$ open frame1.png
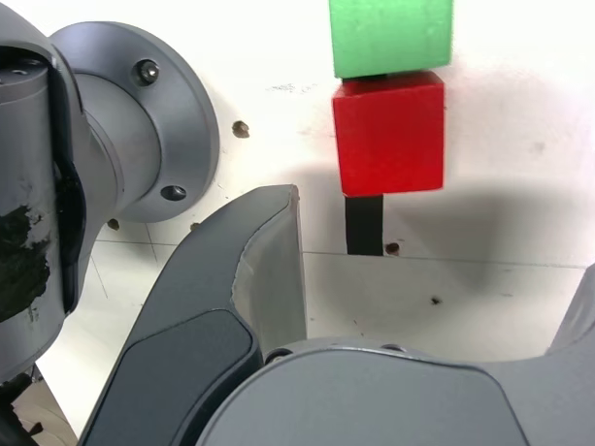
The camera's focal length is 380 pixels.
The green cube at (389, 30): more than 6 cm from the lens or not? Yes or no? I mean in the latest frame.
Yes
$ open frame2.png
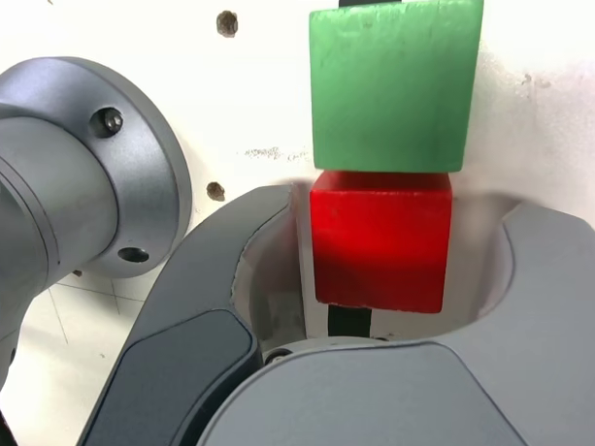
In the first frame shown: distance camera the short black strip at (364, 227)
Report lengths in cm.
Its depth is about 20.7 cm.
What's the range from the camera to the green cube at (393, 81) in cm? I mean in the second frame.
About 9.2 cm.
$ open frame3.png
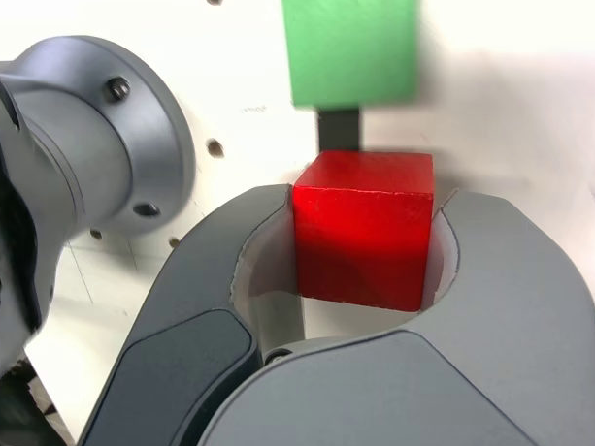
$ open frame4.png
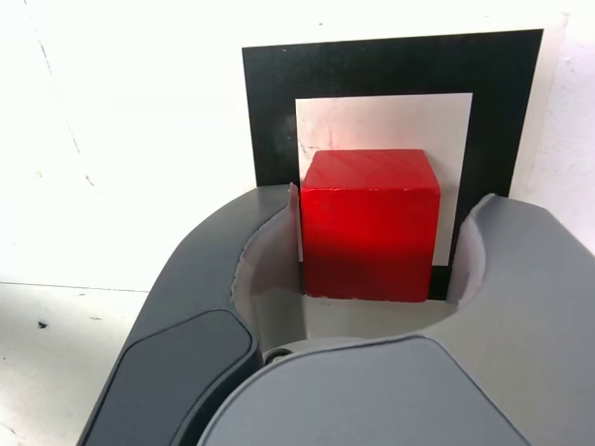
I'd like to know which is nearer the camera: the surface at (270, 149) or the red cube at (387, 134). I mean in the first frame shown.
Should be the red cube at (387, 134).
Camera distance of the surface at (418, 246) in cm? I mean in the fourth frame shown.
Around 11.0 cm.
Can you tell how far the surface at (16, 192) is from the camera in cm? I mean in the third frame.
Looks like 12.6 cm.
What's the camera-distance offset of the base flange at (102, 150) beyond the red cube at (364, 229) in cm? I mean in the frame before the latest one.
The base flange at (102, 150) sits 5.4 cm further back.
